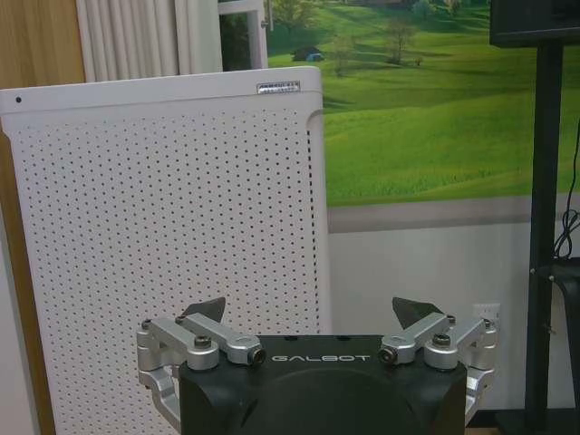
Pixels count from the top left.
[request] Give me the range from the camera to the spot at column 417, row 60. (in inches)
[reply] 41.2
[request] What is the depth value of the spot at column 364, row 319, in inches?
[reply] 46.1
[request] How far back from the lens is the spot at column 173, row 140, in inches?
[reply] 23.4
